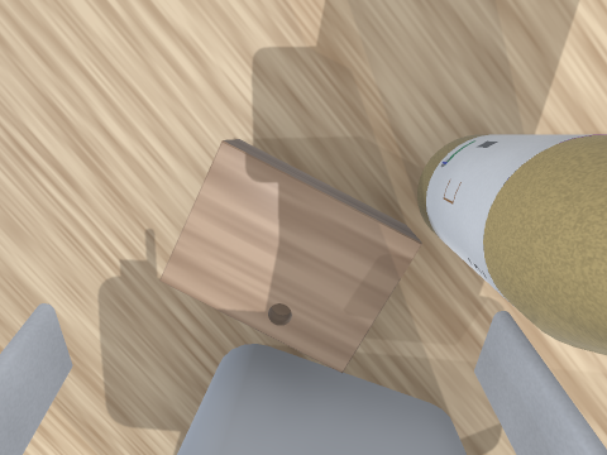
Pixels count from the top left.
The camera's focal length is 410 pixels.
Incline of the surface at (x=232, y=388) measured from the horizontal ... 90 degrees
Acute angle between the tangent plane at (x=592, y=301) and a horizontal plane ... 70 degrees
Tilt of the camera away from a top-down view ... 13 degrees
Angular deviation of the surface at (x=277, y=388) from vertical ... 0 degrees
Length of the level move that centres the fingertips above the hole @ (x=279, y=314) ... 1.2 cm
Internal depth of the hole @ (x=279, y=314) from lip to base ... 0.9 cm
